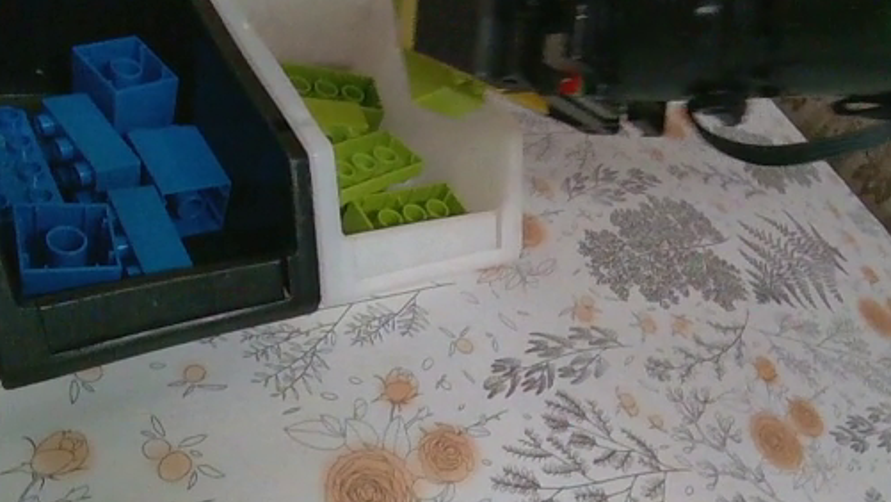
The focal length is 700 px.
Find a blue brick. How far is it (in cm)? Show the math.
Pixel: (121, 73)
Edge pixels: (83, 92), (176, 76)
Size in pixels = sqrt((176 - 83)^2 + (92 - 76)^2) = 94 px
Actual size ≈ 4.0 cm
Distance from the camera = focal length * actual size / size in pixels = 700 * 4.0 / 94 = 29.8 cm
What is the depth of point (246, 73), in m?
0.292
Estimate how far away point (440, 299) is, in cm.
37.2
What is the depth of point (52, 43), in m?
0.310
